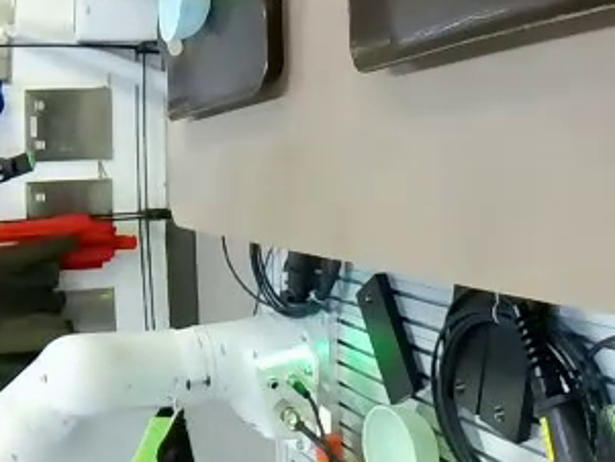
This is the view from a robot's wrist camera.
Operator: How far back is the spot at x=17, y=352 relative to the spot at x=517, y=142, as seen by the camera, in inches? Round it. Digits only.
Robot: 133
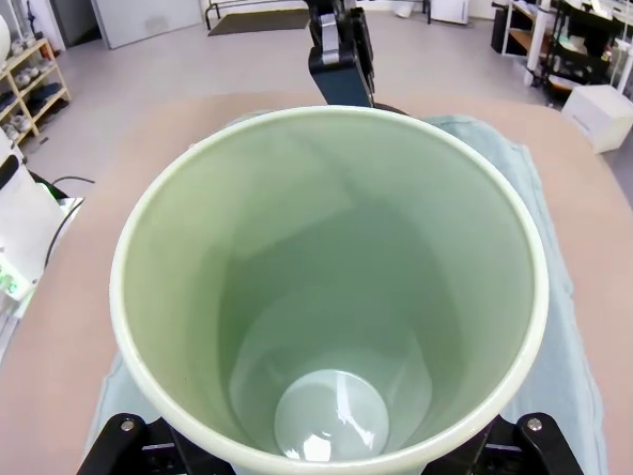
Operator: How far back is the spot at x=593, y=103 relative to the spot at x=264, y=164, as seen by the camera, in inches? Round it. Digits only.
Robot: 57
